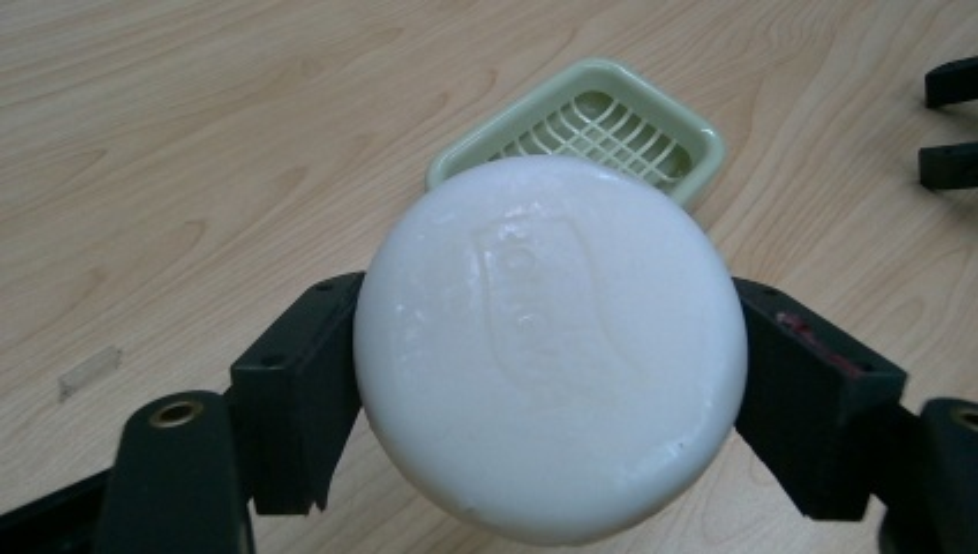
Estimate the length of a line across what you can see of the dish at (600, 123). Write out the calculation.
Physical span: about 10.5 cm
Opposite edges: (487, 121), (724, 138)
Span in pixels = sqrt((724 - 487)^2 + (138 - 121)^2) = 238 px
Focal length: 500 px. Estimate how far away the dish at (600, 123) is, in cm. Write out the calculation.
Distance = focal length * physical span / span in pixels = 500 * 10.5 / 238 = 22.1 cm
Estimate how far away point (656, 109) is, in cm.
23.0
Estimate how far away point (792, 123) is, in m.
0.276
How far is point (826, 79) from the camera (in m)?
0.296
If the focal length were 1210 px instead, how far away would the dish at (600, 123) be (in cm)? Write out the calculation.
Distance = focal length * physical span / span in pixels = 1210 * 10.5 / 238 = 53.4 cm
